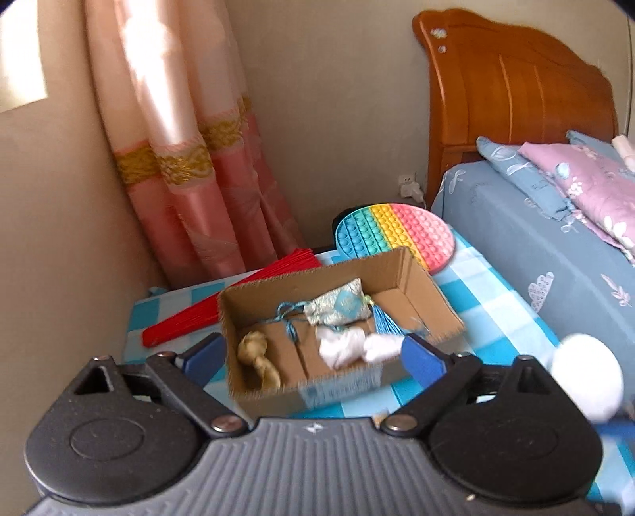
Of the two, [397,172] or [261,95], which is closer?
[261,95]

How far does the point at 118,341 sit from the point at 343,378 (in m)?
0.326

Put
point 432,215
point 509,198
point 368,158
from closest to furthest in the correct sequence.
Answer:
point 432,215
point 509,198
point 368,158

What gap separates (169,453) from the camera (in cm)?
4.5

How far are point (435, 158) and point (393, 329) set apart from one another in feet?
3.043

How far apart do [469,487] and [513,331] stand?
1.191 ft

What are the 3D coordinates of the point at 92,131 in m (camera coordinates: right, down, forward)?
(-0.361, -0.221, 0.344)

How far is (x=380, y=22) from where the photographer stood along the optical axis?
30.12 inches

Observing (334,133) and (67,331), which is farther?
(334,133)

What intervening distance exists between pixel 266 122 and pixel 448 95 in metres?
0.648

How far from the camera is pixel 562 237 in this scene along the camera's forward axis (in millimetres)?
601

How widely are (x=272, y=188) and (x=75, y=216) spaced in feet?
2.506

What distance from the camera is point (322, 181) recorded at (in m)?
1.123

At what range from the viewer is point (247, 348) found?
0.965ft

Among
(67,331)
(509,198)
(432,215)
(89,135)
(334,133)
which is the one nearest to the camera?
(67,331)

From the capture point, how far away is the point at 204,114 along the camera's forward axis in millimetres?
431

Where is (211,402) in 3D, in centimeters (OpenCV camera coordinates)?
(-2.7, 3.6, 6.8)

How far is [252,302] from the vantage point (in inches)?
13.42

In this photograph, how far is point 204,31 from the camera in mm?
338

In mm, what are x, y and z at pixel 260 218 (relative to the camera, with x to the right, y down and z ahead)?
(-115, -102, 622)

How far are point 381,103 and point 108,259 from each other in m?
1.023

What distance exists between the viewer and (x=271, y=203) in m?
0.957

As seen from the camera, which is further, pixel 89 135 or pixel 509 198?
pixel 509 198
